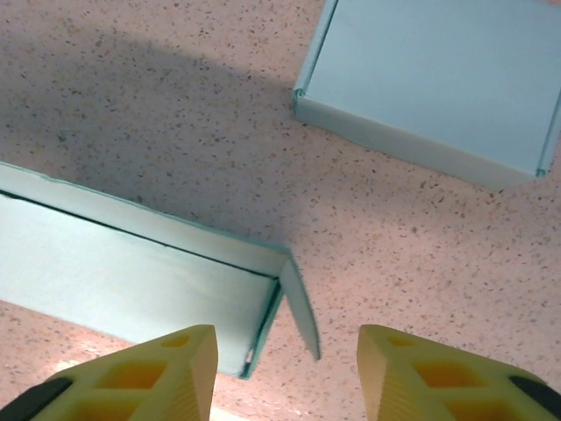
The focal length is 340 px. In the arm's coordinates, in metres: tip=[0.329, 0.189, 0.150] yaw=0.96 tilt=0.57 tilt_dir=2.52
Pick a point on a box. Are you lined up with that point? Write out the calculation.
Box: pixel (443, 85)
Going straight down, the gripper lands at: (285, 289)
Offset right in the picture ≈ 0.093 m
Offset up in the picture ≈ 0.119 m
Picture right, in the arm's axes = (cos(yaw), sin(yaw)) = (cos(0.96), sin(0.96)) = (0.574, 0.819)
Picture up, in the arm's axes = (-sin(yaw), cos(yaw)) = (-0.819, 0.574)
Move = offset right × picture right + offset up × picture up = 0.093 × (0.574, 0.819) + 0.119 × (-0.819, 0.574) = (-0.044, 0.144) m
Goal = tip + move = (0.329, 0.189) + (-0.044, 0.144) = (0.285, 0.333) m
Distance to move = √((-0.044)² + 0.144²) = 0.151 m
Lined up (within 0.02 m)? 0.151 ≥ 0.02, so no
